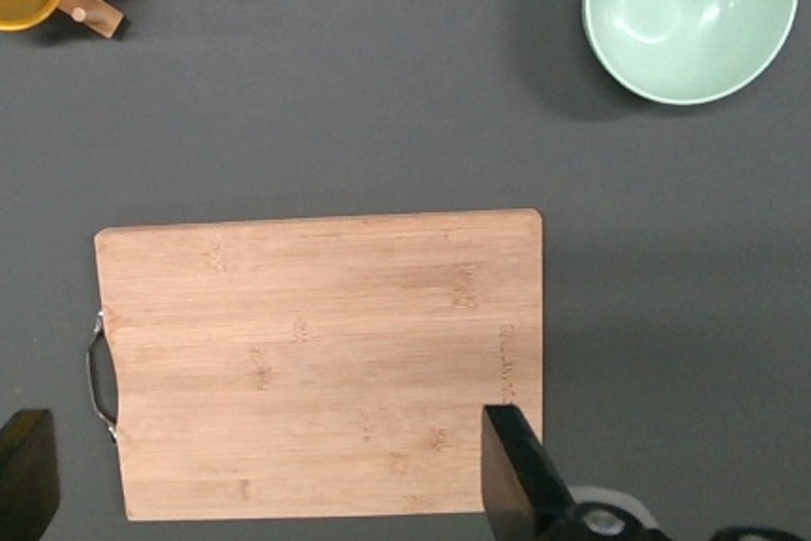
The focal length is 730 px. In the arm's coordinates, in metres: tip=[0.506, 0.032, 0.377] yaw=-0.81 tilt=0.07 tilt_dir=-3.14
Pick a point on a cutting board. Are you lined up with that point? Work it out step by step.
Cutting board: pixel (308, 367)
Where the gripper would land: (327, 192)
Error right in the image ≈ -0.017 m
Error up in the image ≈ -0.132 m
Image right, in the arm's axes = (cos(yaw), sin(yaw)) = (cos(-0.81), sin(-0.81)) = (0.689, -0.724)
Image up, in the arm's axes = (-sin(yaw), cos(yaw)) = (0.724, 0.689)
Move = error right · image right + error up · image up = -0.017 · (0.689, -0.724) + (-0.132) · (0.724, 0.689) = (-0.107, -0.079) m
New position = tip + move = (0.506, 0.032) + (-0.107, -0.079) = (0.399, -0.047) m
Distance to move = √((-0.107)² + (-0.079)²) = 0.133 m
Lined up (within 0.02 m)? 0.133 ≥ 0.02, so no
